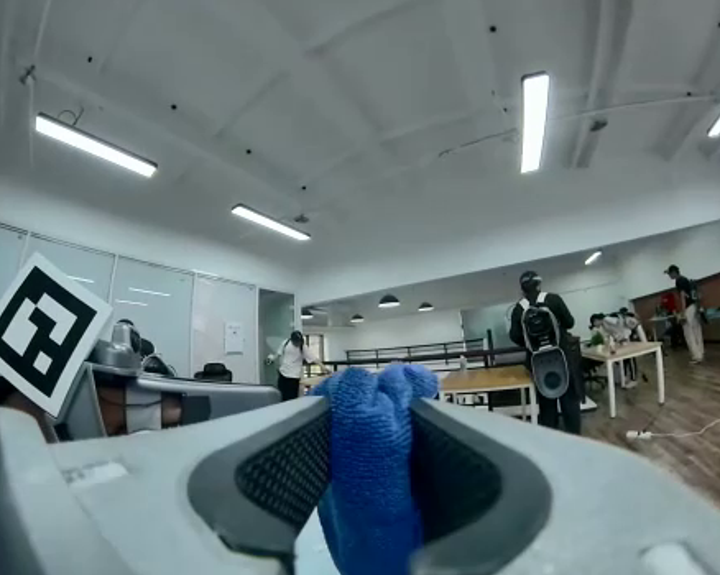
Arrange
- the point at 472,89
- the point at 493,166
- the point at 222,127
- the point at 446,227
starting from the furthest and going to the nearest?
the point at 446,227 → the point at 493,166 → the point at 222,127 → the point at 472,89

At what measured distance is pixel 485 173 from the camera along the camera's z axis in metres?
3.297

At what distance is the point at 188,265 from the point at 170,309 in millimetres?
691

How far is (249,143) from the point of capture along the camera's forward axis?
2765 mm

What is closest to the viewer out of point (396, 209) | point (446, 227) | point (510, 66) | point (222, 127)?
point (510, 66)

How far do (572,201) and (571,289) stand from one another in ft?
12.661

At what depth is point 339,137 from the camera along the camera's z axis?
2.820m

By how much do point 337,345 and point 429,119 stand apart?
17.423 ft

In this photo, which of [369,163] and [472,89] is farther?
[369,163]

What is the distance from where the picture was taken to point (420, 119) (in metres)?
2.536

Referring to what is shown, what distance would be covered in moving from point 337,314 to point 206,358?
10.394 ft

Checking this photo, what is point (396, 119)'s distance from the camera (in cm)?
255.0

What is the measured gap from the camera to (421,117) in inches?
98.95

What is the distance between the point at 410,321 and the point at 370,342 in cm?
112.4

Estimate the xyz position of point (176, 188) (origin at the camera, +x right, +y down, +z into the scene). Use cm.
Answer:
(-277.3, -145.6, 312.4)

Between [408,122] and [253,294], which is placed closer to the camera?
[408,122]

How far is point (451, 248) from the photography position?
3.714 meters

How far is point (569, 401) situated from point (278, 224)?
3.860 m

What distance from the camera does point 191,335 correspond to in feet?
10.163

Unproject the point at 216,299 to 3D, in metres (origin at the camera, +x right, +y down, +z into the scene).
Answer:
(-2.190, 0.200, 3.522)

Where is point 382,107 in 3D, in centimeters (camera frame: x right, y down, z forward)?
(22.8, -202.1, 239.2)

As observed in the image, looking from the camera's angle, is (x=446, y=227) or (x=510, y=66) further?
(x=446, y=227)

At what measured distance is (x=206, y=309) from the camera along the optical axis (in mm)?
3357
